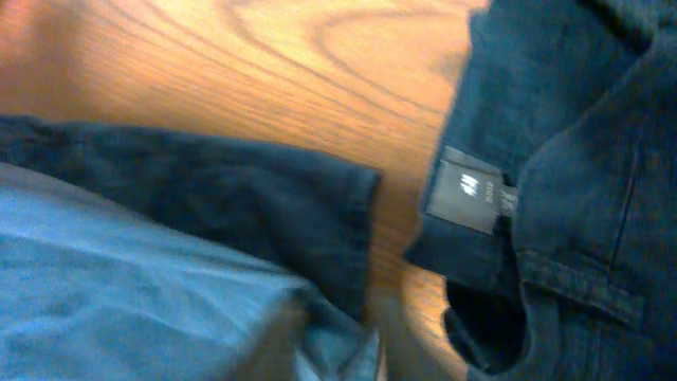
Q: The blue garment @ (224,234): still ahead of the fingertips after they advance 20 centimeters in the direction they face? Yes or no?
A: No.
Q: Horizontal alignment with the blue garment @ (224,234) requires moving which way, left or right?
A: Left.
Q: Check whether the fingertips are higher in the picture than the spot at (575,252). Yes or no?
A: No.
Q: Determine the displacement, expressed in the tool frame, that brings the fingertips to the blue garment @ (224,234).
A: Left 7.2 centimeters, down 4.7 centimeters, forward 11.7 centimeters.
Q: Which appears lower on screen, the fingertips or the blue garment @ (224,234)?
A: The fingertips.
